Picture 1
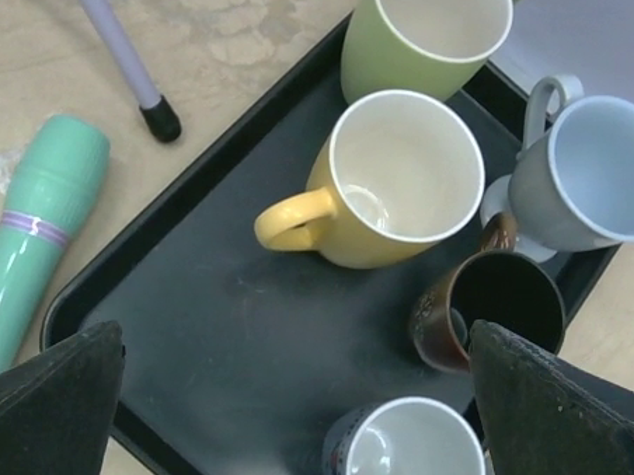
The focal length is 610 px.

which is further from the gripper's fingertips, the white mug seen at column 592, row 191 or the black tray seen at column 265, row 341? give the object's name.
white mug
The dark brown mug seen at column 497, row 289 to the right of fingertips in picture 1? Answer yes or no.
Yes.
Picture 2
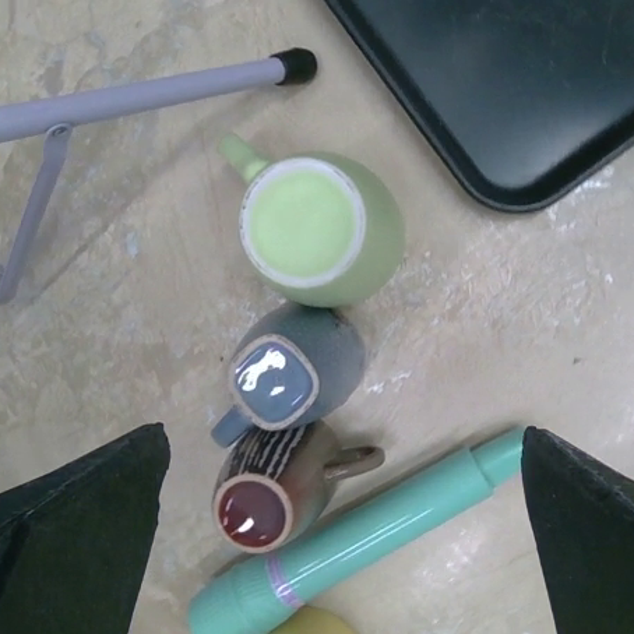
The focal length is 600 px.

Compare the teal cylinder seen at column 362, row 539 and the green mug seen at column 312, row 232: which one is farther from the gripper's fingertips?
teal cylinder
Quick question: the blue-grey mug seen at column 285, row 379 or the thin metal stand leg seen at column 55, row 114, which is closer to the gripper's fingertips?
blue-grey mug
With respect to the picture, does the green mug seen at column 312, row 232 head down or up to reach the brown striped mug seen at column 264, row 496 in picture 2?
down
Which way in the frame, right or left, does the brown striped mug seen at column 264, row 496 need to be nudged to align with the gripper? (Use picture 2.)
right
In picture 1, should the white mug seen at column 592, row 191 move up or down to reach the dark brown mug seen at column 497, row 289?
down
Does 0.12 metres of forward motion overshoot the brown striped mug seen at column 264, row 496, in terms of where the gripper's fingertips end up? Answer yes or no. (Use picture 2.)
Yes.
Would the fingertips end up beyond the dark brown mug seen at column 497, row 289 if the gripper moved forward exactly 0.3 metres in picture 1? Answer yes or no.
Yes.
